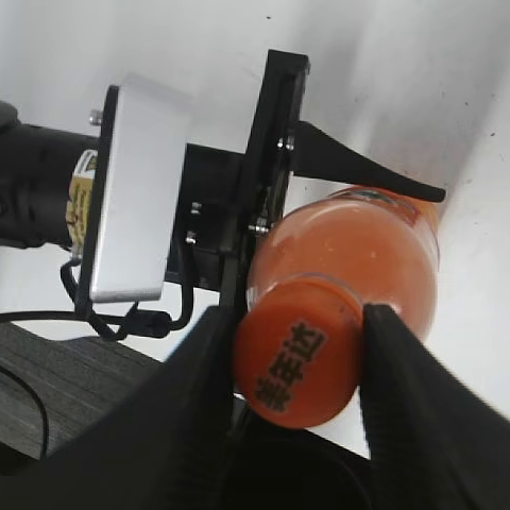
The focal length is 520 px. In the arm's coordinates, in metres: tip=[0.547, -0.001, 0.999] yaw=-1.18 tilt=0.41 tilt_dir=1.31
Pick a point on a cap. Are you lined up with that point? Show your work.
Cap: pixel (298, 360)
Where the gripper would land: (300, 345)
Gap right in the picture ≈ 0.005 m
Gap up in the picture ≈ 0.003 m
Picture right, in the arm's axes = (cos(yaw), sin(yaw)) = (cos(-1.18), sin(-1.18)) = (0.381, -0.925)
Picture up, in the arm's axes = (-sin(yaw), cos(yaw)) = (0.925, 0.381)
Move = gap right * picture right + gap up * picture up = 0.005 * (0.381, -0.925) + 0.003 * (0.925, 0.381) = (0.005, -0.003) m
Goal = tip + move = (0.547, -0.001) + (0.005, -0.003) = (0.552, -0.004) m
Distance to move = sqrt(0.005^2 + (-0.003)^2) = 0.006 m
Lined up (within 0.02 m)? 0.006 < 0.02, so yes
